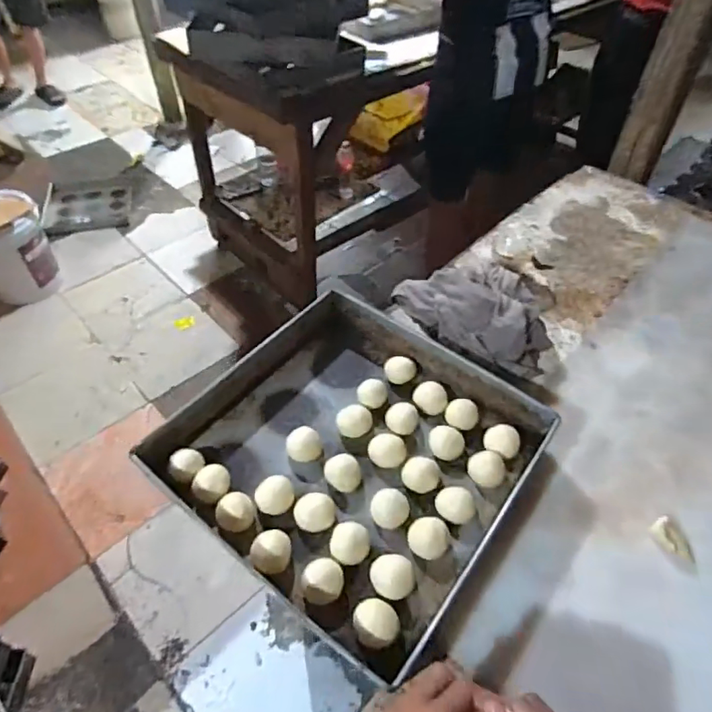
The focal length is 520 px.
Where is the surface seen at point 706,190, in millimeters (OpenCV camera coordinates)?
(1253, -592, 1826)

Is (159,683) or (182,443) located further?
(159,683)

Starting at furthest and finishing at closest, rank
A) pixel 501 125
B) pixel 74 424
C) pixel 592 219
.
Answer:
pixel 74 424 > pixel 501 125 > pixel 592 219

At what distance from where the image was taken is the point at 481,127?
1685 millimetres

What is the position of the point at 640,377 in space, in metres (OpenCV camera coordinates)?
(0.472, 0.036, 0.853)

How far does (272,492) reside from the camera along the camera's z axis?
2.170 ft

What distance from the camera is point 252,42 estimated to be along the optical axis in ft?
5.300

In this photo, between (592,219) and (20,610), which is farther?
(20,610)

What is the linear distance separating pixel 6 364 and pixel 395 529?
2.061 m

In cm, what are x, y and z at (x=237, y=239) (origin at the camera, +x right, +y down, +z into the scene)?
(-53.4, -52.9, 235.4)

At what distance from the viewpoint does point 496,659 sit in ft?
1.906

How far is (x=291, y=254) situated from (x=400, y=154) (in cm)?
91.5

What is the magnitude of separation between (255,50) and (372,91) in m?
0.388

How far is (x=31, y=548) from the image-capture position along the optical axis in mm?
1597

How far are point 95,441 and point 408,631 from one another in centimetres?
163.1

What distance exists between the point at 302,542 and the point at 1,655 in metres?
1.070

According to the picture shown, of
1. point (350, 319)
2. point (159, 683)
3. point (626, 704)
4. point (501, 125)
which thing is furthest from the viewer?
point (501, 125)

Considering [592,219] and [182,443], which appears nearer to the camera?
[182,443]

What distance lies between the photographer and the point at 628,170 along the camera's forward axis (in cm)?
128.8

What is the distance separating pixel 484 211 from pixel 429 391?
4.661 feet

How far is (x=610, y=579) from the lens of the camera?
660 millimetres

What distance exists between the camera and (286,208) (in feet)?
6.981

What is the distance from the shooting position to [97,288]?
2.355 metres
